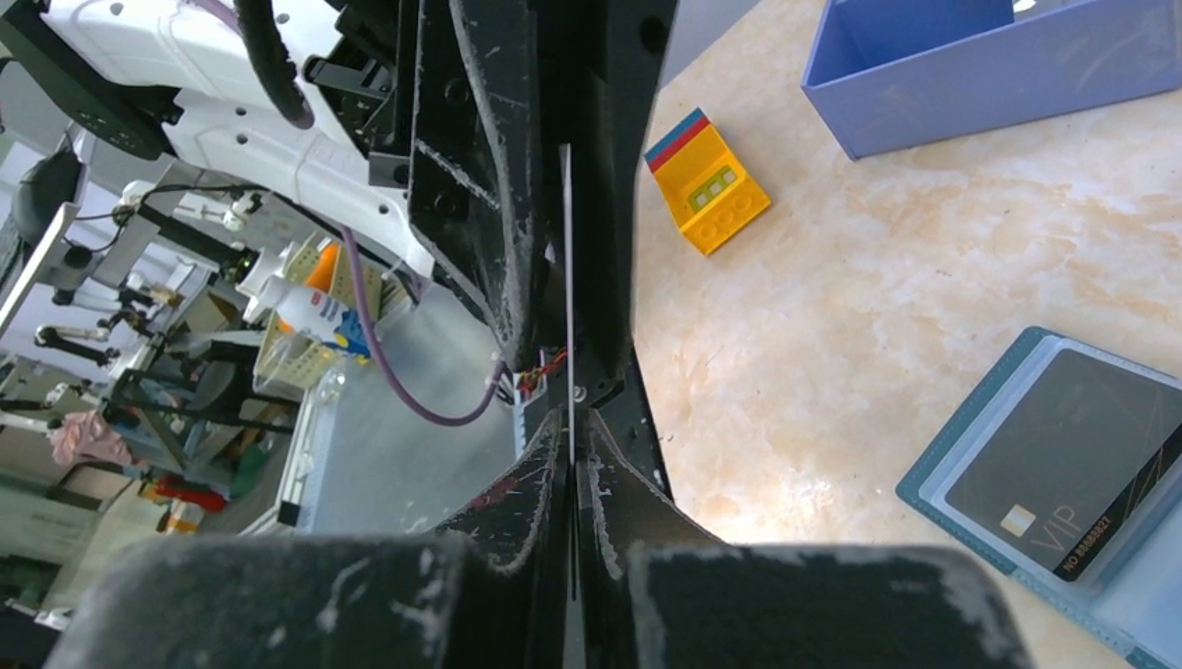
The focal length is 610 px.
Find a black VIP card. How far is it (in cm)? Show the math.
Pixel: (1076, 456)
Edges: (1009, 542), (1141, 375)
Size in the image = √((1141 - 1009)² + (542 - 375)²) = 213 px
Physical size ≈ 8.5 cm
Depth = focal length × physical size / size in the image = 610 × 8.5 / 213 = 24.3 cm
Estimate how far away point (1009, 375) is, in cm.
27.8
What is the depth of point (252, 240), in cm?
127.1
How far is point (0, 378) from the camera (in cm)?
275.5
